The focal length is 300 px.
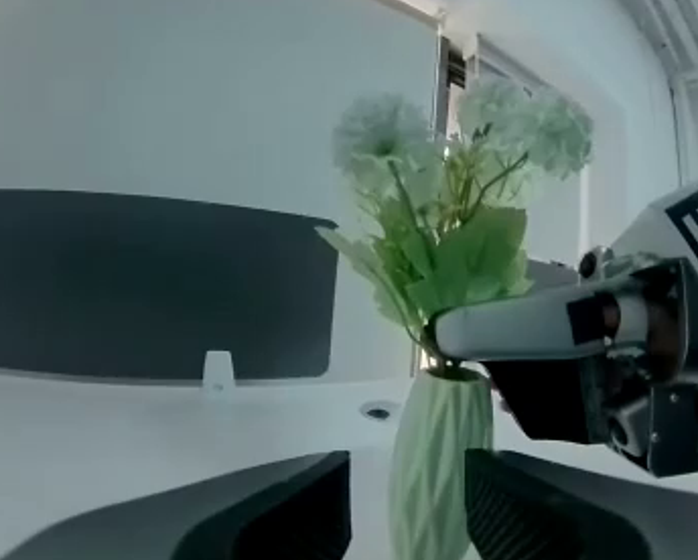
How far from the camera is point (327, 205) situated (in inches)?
24.71

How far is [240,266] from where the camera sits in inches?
16.05

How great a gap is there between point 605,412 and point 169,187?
65.8 cm

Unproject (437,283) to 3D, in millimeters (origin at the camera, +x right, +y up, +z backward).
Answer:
(40, -1, -136)

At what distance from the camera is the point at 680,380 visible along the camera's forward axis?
0.080 meters

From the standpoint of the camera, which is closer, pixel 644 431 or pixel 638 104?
pixel 644 431

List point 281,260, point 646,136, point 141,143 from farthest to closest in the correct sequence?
point 646,136 > point 141,143 > point 281,260

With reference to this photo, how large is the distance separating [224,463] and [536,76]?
1337 millimetres

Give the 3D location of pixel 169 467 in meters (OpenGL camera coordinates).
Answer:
(-0.155, -0.149, -0.217)

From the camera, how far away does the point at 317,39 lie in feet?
1.999

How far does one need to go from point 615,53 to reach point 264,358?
1781 millimetres

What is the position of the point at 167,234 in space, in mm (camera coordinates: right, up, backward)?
(-233, 60, -379)

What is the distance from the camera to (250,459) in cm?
24.5

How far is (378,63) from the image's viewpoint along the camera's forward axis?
65.9cm

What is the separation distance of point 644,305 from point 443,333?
0.326 ft

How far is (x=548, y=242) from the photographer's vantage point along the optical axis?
946mm

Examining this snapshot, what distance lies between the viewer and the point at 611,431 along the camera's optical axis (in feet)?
0.373

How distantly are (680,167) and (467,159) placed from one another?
2.386 metres

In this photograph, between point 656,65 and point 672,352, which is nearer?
point 672,352

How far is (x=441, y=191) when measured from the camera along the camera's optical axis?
0.136 metres

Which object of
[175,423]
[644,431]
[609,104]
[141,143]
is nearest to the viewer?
[644,431]

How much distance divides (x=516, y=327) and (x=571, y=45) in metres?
1.253

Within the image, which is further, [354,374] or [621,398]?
[354,374]
